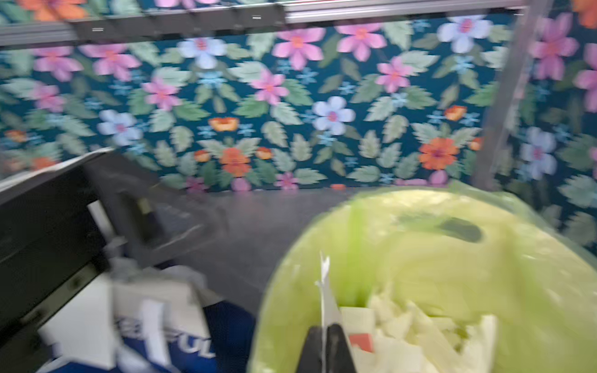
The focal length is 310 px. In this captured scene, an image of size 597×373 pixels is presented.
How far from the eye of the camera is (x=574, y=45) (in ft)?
1.360

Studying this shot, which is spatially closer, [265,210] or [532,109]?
[532,109]

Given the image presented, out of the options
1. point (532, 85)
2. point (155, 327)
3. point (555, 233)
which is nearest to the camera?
point (555, 233)

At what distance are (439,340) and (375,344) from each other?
6.7 cm

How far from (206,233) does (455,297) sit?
0.922 ft

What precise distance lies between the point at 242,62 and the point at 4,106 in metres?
0.586

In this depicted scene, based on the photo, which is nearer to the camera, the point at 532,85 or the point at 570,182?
the point at 570,182

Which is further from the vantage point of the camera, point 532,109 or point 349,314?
point 532,109

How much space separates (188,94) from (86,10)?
216mm

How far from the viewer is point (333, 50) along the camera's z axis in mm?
566

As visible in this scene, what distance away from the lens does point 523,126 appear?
0.552 metres

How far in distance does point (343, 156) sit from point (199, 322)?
475 mm

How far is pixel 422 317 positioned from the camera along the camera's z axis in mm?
338

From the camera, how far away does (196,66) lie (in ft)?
2.064

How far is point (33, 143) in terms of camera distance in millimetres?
801

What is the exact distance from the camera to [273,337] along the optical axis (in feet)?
0.701

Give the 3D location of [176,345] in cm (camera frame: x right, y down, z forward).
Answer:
(-13.4, 16.4, 35.9)

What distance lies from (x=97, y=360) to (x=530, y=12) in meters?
0.776

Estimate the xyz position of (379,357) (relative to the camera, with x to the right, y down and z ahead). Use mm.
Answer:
(88, 170, 332)

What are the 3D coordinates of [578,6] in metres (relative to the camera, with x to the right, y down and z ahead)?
(0.403, -0.242, 0.402)

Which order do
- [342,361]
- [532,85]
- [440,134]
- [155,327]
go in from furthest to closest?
[440,134] → [532,85] → [155,327] → [342,361]

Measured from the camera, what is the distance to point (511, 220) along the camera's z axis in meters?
0.243

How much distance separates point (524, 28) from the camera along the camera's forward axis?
0.487 m
